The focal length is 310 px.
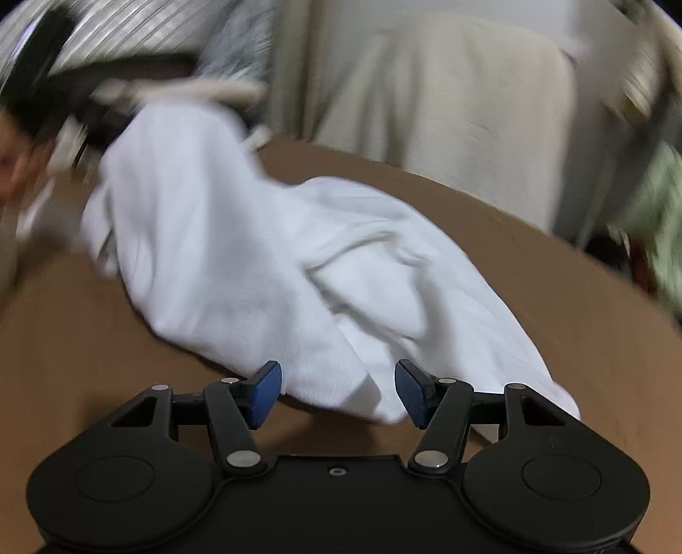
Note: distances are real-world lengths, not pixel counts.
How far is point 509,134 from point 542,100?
15.7cm

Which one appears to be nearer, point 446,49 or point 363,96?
point 446,49

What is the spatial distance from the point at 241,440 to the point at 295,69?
1475mm

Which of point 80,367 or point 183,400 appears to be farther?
point 80,367

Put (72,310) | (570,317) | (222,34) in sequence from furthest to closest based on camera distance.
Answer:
(222,34), (570,317), (72,310)

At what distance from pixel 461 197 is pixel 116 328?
0.63 m

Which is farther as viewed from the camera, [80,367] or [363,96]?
[363,96]

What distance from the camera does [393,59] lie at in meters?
0.79

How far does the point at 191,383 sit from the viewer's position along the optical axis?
181mm

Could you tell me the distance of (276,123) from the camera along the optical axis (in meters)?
1.23

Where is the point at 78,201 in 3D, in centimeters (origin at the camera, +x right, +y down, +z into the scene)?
(-39.4, -14.8, 35.9)

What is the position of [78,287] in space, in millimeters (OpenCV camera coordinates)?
(-234, -10, 223)

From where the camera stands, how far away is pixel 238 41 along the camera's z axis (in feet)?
3.08

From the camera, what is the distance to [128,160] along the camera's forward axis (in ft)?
0.64

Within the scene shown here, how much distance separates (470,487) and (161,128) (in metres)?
0.28

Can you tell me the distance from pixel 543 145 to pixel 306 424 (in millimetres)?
896

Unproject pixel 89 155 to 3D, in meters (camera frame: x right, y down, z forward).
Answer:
(-0.469, -0.272, 0.431)

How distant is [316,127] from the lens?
128.3 centimetres

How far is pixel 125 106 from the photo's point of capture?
0.37m

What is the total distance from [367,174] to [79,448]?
0.63 metres

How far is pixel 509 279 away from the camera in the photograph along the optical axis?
0.35 m

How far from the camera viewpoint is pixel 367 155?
96.8 cm

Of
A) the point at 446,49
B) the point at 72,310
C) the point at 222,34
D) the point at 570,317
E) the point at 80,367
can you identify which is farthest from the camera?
the point at 222,34
